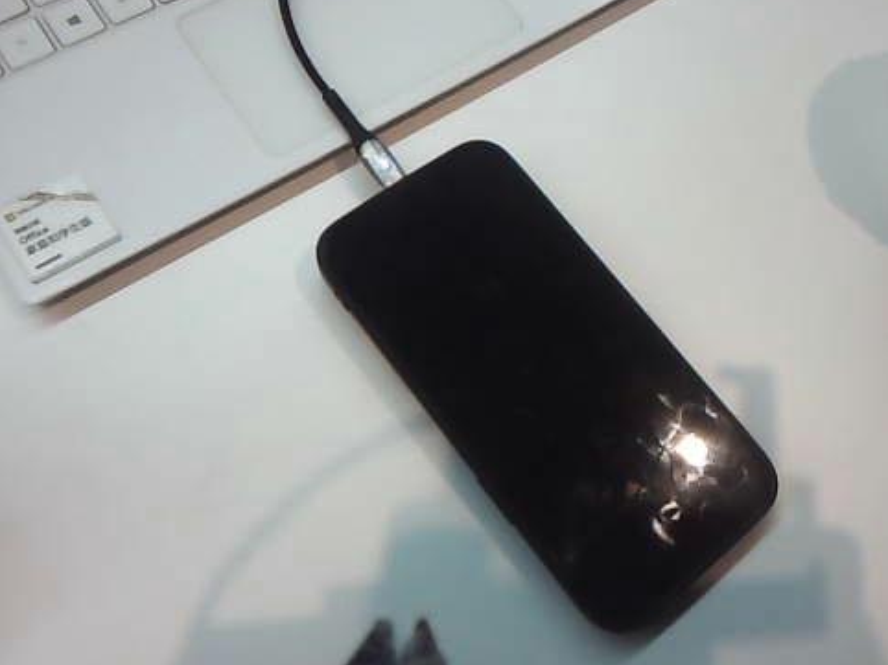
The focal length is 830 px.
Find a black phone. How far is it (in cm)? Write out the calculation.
Pixel: (607, 452)
Opposite edges: (395, 186), (705, 572)
Apparent size = √((705 - 395)² + (572 - 186)²) = 495 px
Physical size ≈ 16.3 cm
Depth = focal length · physical size / apparent size = 830 · 16.3 / 495 = 27.3 cm
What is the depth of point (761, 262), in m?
0.313
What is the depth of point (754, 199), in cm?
32.1
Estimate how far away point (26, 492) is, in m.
0.255
